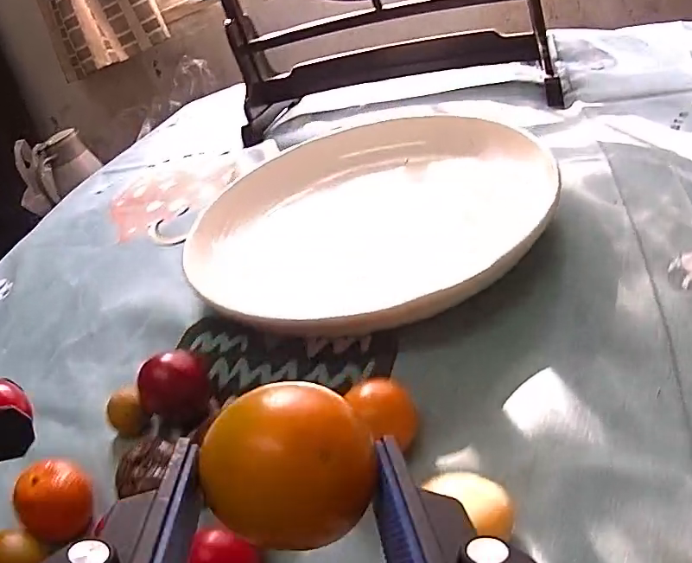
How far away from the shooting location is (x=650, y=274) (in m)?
0.25

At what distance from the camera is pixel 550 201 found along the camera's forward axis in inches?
11.13

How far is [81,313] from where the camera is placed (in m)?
0.40

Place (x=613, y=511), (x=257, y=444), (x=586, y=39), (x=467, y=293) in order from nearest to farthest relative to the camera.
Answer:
(x=257, y=444) → (x=613, y=511) → (x=467, y=293) → (x=586, y=39)

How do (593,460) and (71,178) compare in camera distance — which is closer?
(593,460)

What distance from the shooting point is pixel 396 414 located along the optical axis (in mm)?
211

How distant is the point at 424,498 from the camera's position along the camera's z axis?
0.10m

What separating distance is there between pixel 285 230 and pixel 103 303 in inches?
6.30

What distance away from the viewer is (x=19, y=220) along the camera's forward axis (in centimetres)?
153.0

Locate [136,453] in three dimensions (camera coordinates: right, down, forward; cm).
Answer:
(-10.1, 8.3, 23.4)

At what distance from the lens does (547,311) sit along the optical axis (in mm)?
260

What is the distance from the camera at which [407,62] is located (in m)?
0.57

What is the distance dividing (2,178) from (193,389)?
1625 mm

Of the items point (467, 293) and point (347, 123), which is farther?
point (347, 123)

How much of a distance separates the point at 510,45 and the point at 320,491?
0.55m

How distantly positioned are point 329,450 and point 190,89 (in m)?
1.29

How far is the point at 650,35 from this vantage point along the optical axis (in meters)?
0.56

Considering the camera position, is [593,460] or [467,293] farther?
[467,293]

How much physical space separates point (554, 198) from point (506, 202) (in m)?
0.06

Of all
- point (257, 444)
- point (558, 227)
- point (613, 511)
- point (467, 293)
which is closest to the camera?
point (257, 444)

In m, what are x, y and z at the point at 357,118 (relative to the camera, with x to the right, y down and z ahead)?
(0.014, -0.174, 0.550)

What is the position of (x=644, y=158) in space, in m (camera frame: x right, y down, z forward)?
(0.217, -0.091, 0.335)

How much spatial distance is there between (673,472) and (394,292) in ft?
0.59
